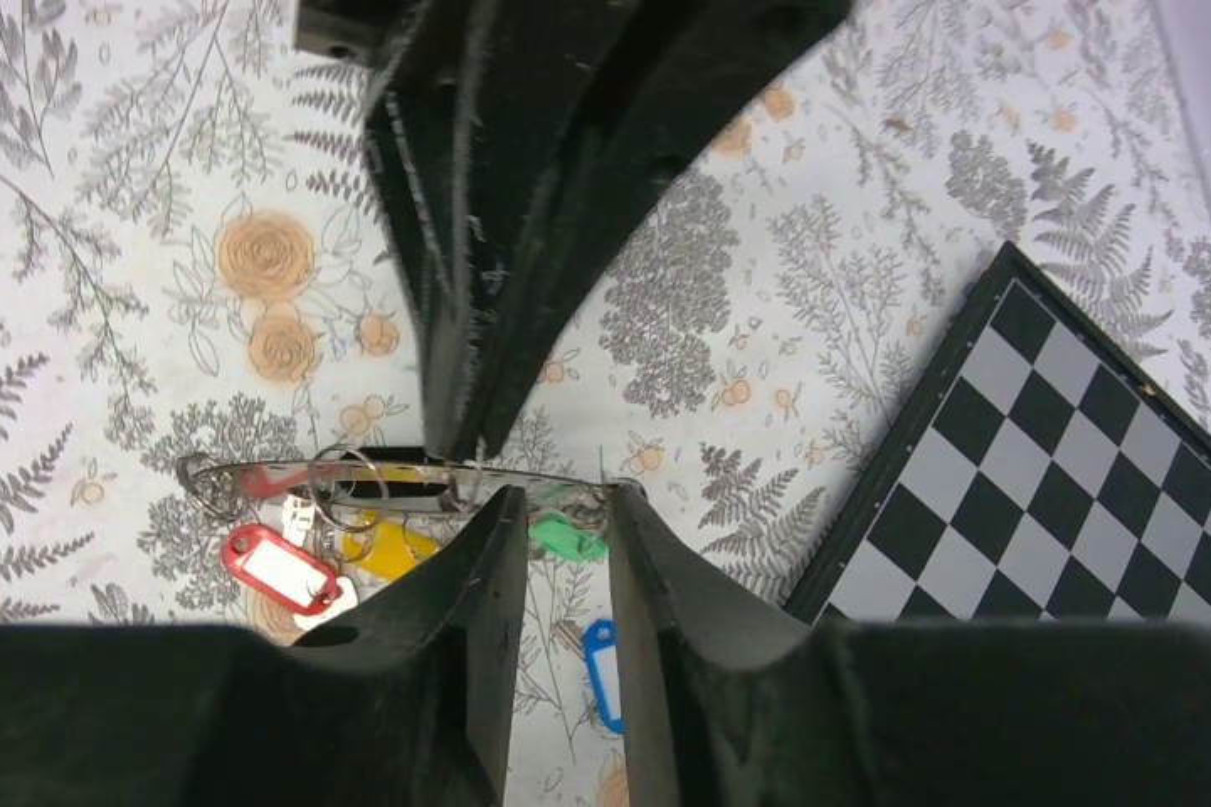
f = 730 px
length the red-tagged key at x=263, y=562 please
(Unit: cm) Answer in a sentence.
Tip to tip, the red-tagged key at x=263, y=562 measures about 4.8 centimeters.

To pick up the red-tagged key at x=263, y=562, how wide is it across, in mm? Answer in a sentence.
The span of the red-tagged key at x=263, y=562 from edge to edge is 21 millimeters.

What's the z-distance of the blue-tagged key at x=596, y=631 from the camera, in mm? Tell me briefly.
The depth of the blue-tagged key at x=596, y=631 is 321 millimeters.

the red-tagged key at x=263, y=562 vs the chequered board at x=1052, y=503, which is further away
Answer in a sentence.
When the red-tagged key at x=263, y=562 and the chequered board at x=1052, y=503 are compared by camera distance, the farther is the chequered board.

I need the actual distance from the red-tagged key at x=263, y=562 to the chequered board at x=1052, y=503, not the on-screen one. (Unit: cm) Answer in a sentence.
The real-world distance between the red-tagged key at x=263, y=562 and the chequered board at x=1052, y=503 is approximately 38.9 centimeters.

